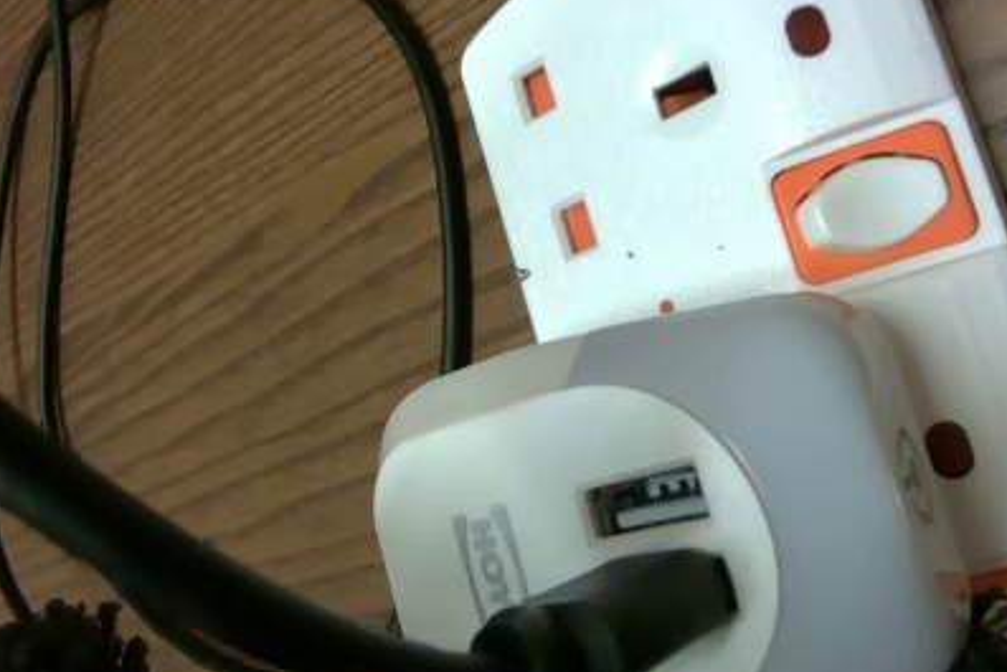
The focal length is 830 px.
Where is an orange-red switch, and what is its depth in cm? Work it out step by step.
Position in the image: (881, 201)
Opposite edges: (855, 146), (894, 264)
Size in pixels = √((894 - 855)² + (264 - 146)²) = 124 px
Actual size ≈ 1.5 cm
Distance from the camera = focal length × actual size / size in pixels = 830 × 1.5 / 124 = 10.0 cm
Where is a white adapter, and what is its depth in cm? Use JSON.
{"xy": [782, 429], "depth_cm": 7.7}
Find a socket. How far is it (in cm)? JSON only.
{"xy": [734, 51], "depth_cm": 10.8}
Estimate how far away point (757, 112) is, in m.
0.107
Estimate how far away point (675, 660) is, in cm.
8.1
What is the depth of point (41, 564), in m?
0.289
